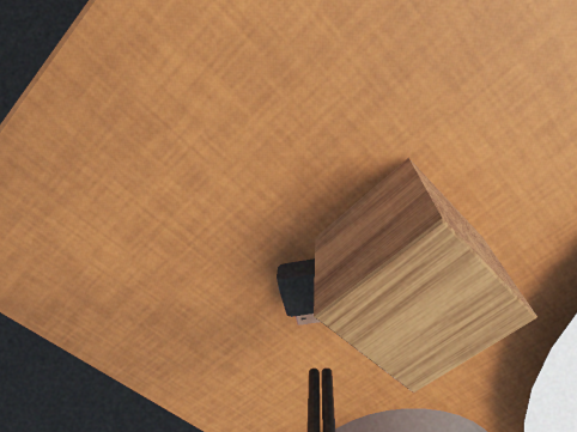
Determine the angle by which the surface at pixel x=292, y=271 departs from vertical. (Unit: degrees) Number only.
1

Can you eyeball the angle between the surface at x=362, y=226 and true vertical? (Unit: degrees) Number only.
0

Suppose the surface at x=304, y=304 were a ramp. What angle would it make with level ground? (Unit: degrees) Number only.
0

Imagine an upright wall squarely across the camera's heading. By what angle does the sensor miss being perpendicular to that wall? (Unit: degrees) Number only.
28

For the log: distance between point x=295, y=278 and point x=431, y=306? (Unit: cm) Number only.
5.6

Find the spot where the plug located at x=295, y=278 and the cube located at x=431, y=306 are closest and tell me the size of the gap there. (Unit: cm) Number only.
0.5

